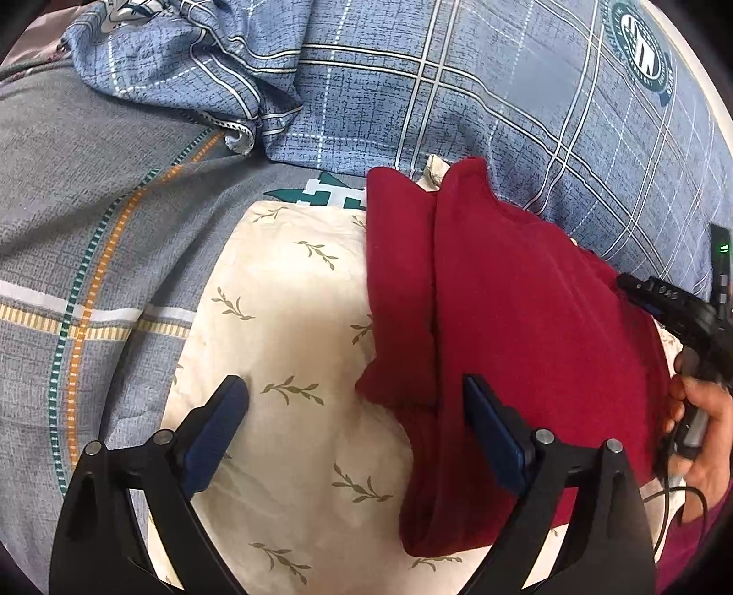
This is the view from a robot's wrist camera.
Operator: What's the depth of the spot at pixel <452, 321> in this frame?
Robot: 11.6 centimeters.
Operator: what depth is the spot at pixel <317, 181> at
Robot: 22.1 centimeters.
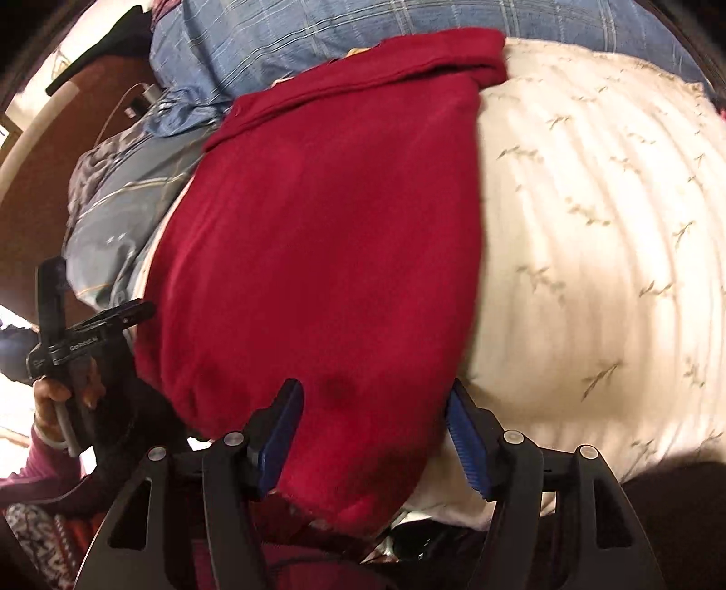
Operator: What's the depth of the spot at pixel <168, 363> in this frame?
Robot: 18.7 centimeters.
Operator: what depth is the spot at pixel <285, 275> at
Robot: 16.2 centimeters.
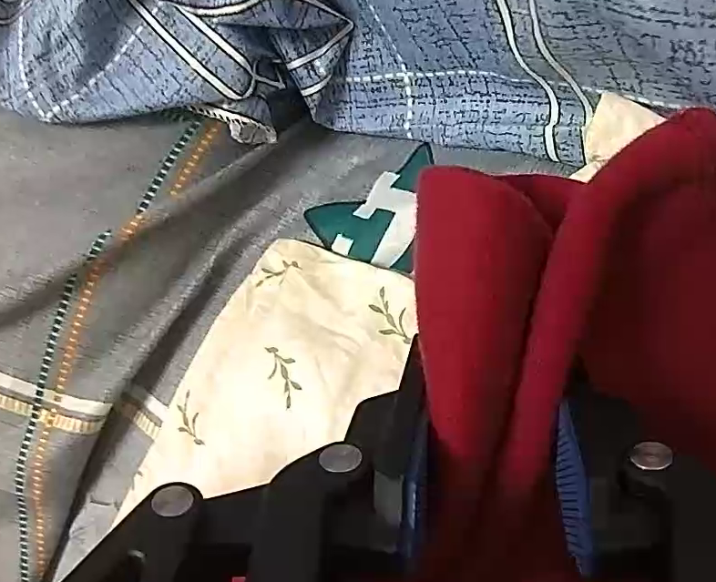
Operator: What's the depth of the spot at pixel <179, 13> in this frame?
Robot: 22.9 centimeters.
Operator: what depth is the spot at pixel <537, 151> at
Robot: 20.9 centimeters.
